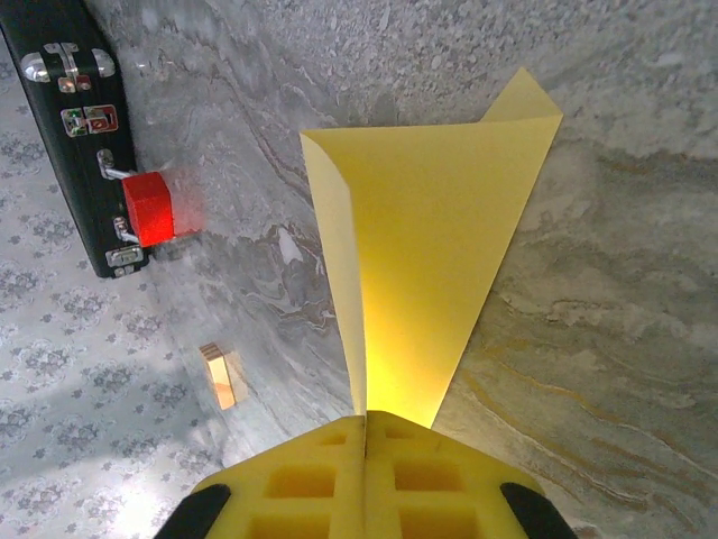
the depth at the spot at pixel x=145, y=344? -> Roughly 67.3 cm
Checking: how far is the case seen at x=66, y=122 from my camera right now? -> Roughly 37.0 cm
Which one is less deep in the scene, the small tan block seen at x=221, y=376 or the folded sheet seen at x=433, y=225? -> The folded sheet
For this photo, is the spot at pixel x=604, y=194 or the spot at pixel x=286, y=258 closer to the camera? -> The spot at pixel x=604, y=194
How far from the camera would you say the spot at pixel x=503, y=310 is? -> Roughly 11.0 cm
How far is the spot at pixel x=347, y=484 from me, looking through this camera? -> Roughly 6.4 cm
Find the distance between the spot at pixel x=240, y=175 and the camera. -> Roughly 22.4 cm
Give me the range from the camera to the spot at pixel x=85, y=92. -> Roughly 36.2 cm
